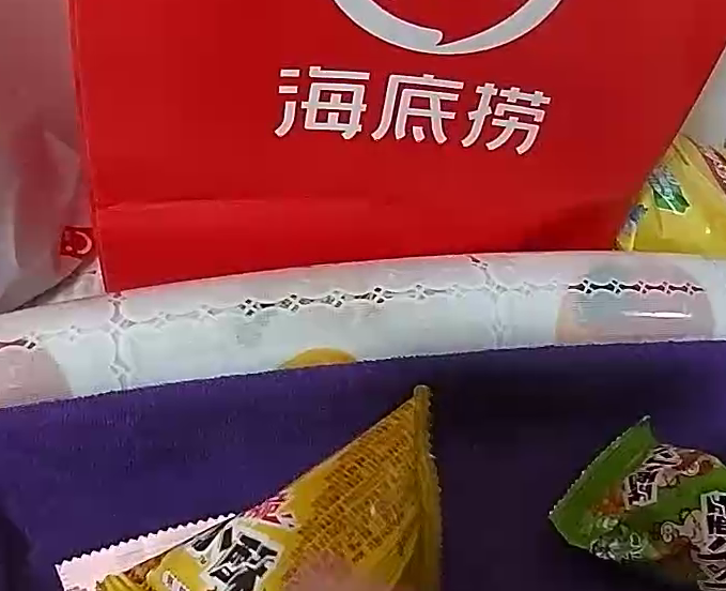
* **the spot at (274, 42) distance from lens:** 20 centimeters
* **range to the spot at (413, 215):** 25 centimeters
* **line length the spot at (85, 20) to the spot at (413, 215):** 14 centimeters
* **depth reading for the spot at (689, 313):** 25 centimeters
